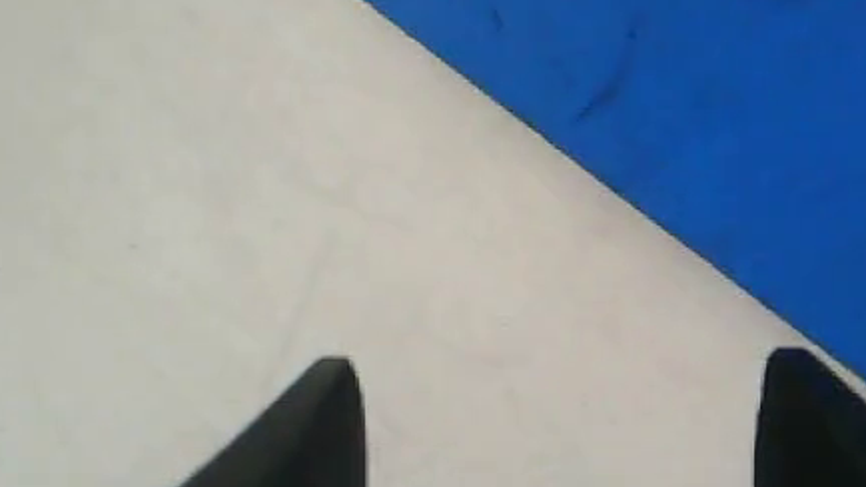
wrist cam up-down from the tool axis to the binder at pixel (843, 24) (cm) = up: 2.5
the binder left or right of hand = right
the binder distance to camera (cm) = 21.4
